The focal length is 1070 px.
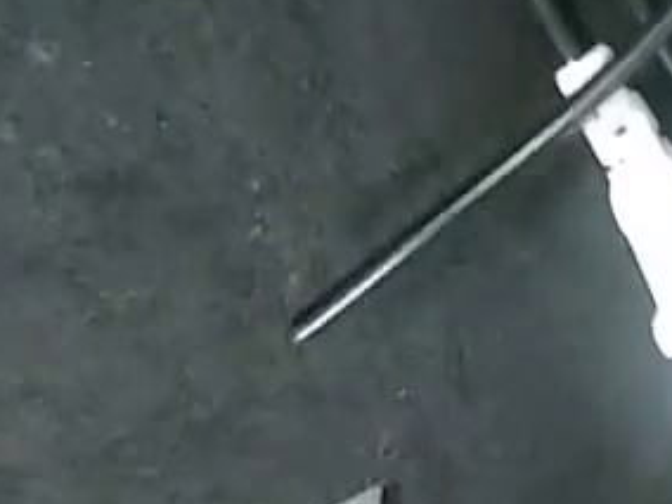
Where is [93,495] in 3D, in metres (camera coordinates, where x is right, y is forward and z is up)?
(-0.039, 0.175, -0.039)

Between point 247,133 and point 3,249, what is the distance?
0.039 metres

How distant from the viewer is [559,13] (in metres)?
0.138

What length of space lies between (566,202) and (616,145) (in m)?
0.014

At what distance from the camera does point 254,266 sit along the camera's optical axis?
0.155 meters

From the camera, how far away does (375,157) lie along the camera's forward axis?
0.147 m

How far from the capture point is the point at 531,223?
14.9cm

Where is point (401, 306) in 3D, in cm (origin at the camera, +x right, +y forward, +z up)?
(0.9, 15.6, -0.8)

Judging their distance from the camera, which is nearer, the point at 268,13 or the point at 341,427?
the point at 268,13

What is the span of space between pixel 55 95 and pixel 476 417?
75 mm

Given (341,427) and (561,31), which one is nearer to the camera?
(561,31)

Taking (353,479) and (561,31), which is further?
(353,479)

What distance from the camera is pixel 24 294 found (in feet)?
0.527

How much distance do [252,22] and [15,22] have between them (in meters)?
0.030

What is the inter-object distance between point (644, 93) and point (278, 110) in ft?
0.159

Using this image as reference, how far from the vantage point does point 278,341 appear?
6.31 inches

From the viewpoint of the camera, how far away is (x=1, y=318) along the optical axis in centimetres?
16.2

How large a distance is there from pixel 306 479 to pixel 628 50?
8.2cm

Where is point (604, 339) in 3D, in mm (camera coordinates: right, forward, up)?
(40, 156, -13)

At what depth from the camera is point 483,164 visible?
147mm

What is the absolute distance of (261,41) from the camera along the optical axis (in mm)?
143
